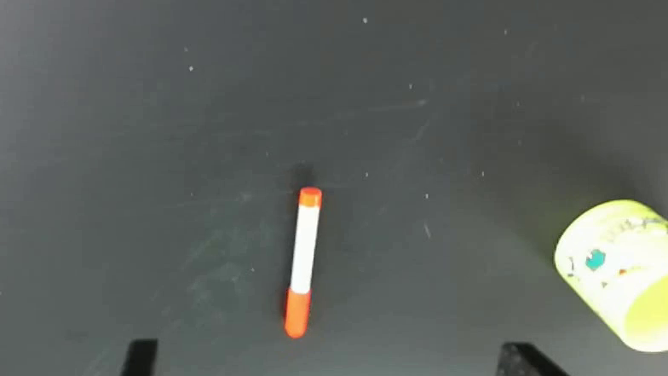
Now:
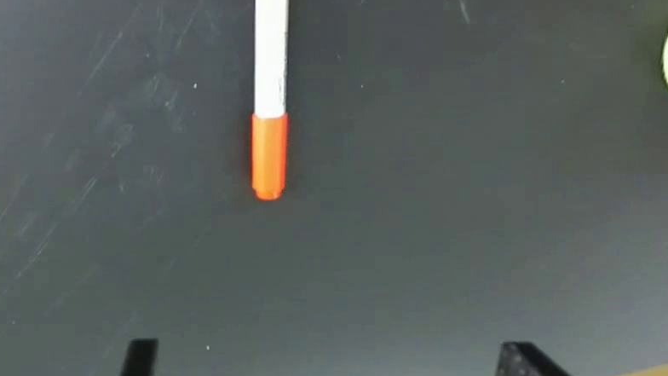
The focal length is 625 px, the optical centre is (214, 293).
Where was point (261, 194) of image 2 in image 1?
[291, 334]
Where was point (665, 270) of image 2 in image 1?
out of view
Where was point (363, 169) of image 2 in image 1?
[358, 316]
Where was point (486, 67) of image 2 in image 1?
[441, 262]
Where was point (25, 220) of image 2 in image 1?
[130, 342]
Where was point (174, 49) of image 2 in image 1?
[241, 249]
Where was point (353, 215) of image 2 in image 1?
[349, 342]
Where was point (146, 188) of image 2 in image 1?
[213, 325]
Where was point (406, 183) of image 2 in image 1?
[386, 325]
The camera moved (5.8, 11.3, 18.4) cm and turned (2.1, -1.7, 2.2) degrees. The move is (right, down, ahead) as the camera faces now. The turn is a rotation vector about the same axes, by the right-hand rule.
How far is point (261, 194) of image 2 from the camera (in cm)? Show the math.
Same point in image 1: (291, 334)
Lens distortion: small
Corrected for the turn = (291, 334) rotated by (-2.1, 1.7, -2.2) degrees = (312, 354)
Disparity in y = 354 - 194 = 160 px
Pixels from centre = 354 - 293 = 61 px
Depth = (focal length × move down - pixels from centre × move ahead) / disparity = (625 × 11.3 - 61 × 18.4) / 160 = (7062.5 - 1122.4) / 160 = 5940.1 / 160 = 37.1 cm
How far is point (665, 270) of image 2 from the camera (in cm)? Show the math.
Same point in image 1: out of view, so can't triangulate
Depth ≈ 44.2 cm
